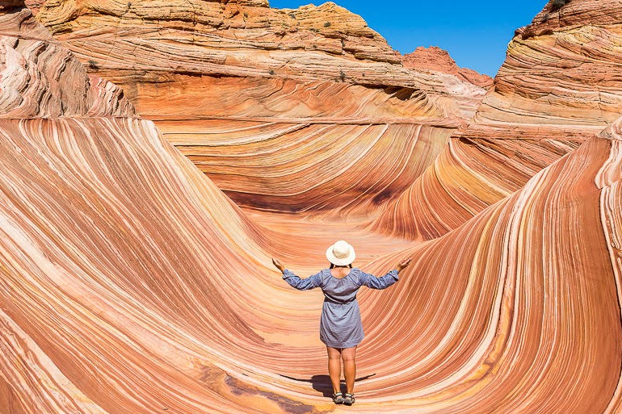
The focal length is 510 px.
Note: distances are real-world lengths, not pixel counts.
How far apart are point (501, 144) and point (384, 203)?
402 cm

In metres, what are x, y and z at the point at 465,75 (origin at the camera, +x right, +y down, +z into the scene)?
(14.38, -12.23, 46.07)

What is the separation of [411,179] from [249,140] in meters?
5.21

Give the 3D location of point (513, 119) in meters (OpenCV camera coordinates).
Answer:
(5.56, -2.40, 13.57)

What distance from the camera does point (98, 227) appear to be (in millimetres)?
5293

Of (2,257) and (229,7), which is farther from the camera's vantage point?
(229,7)

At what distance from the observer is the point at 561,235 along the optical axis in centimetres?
504

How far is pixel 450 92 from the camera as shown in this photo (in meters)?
27.5

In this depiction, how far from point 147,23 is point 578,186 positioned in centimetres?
1365

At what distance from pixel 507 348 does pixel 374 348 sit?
160cm

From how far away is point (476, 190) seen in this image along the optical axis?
1145 cm

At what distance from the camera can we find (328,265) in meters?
8.44

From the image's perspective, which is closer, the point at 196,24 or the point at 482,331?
the point at 482,331

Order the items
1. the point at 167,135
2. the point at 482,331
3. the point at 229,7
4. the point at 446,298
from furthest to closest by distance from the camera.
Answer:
the point at 229,7, the point at 167,135, the point at 446,298, the point at 482,331

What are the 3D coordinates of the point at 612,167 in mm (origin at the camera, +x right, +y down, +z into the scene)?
(3699, -484, 6001)

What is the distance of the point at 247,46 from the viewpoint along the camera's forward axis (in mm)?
15693

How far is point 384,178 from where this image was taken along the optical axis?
15.2 metres

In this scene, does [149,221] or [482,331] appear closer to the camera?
[482,331]

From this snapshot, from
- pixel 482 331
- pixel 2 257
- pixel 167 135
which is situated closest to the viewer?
pixel 2 257

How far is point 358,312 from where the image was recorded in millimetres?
3945

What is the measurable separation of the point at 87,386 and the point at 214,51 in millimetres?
13468

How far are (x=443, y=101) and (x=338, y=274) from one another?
20.8 m

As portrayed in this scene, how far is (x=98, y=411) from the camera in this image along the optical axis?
290 centimetres
